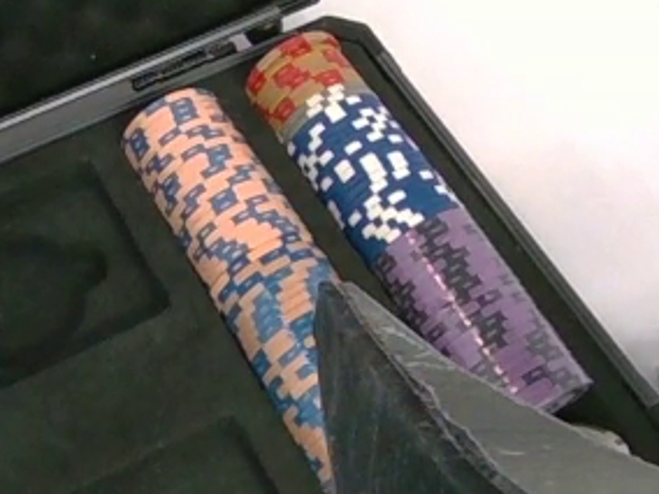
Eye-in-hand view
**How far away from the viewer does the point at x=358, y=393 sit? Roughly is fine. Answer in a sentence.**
The z-distance from the camera to the point at x=358, y=393 is 5 inches.

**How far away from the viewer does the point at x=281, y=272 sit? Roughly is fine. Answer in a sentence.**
The z-distance from the camera to the point at x=281, y=272 is 12 inches.

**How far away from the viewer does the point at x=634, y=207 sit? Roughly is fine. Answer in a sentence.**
The z-distance from the camera to the point at x=634, y=207 is 17 inches.

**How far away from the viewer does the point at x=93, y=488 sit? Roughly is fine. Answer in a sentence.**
The z-distance from the camera to the point at x=93, y=488 is 12 inches.

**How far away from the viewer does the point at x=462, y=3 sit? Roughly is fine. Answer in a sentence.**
The z-distance from the camera to the point at x=462, y=3 is 19 inches.

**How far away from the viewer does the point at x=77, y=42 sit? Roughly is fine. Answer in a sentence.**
The z-distance from the camera to the point at x=77, y=42 is 14 inches.

